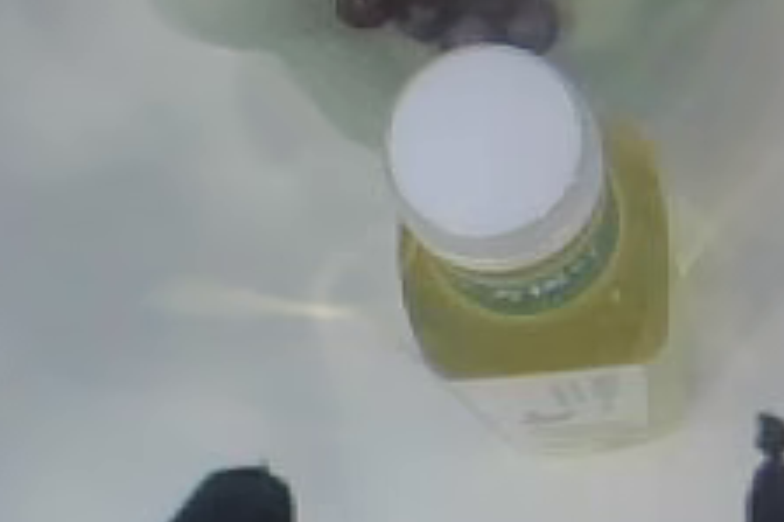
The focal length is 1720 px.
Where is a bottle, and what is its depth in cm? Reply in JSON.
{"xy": [537, 264], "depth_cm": 33.1}
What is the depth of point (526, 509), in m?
0.502
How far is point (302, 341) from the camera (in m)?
0.528
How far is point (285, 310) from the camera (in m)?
0.532
